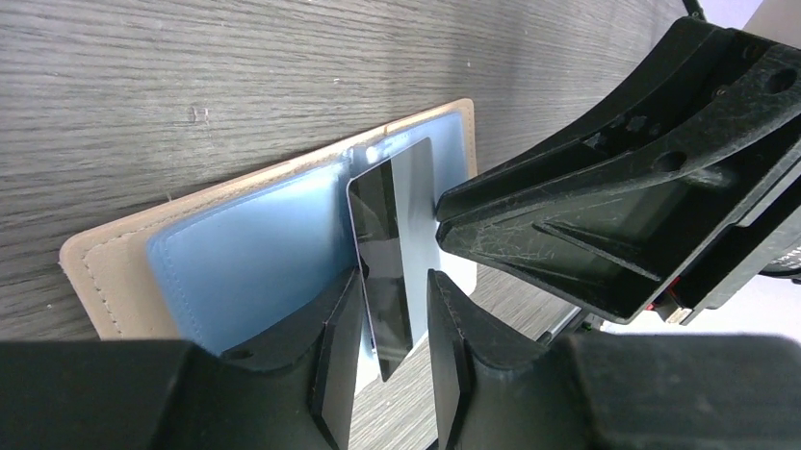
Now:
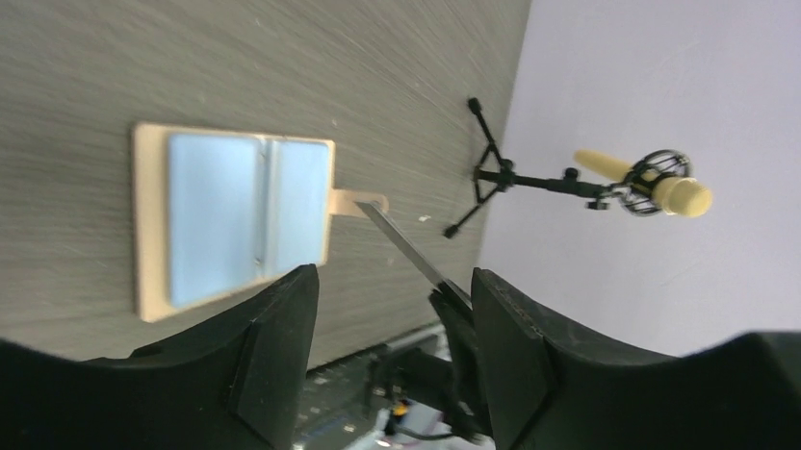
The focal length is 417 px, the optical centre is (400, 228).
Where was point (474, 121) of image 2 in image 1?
out of view
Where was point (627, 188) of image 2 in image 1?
out of view
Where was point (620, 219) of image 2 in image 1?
out of view
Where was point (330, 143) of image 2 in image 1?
[465, 105]
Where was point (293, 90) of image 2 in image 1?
[390, 28]
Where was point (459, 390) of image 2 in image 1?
moved
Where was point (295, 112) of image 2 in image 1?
[399, 69]
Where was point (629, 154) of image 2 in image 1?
out of view
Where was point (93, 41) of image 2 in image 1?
out of view
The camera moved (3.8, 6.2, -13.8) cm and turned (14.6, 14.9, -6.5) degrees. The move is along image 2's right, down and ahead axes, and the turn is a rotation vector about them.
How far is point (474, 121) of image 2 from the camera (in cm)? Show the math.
In image 1: out of view, so can't triangulate
Estimated depth ≈ 62.0 cm
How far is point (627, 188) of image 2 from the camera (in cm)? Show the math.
In image 1: out of view, so can't triangulate
Estimated depth ≈ 57.3 cm
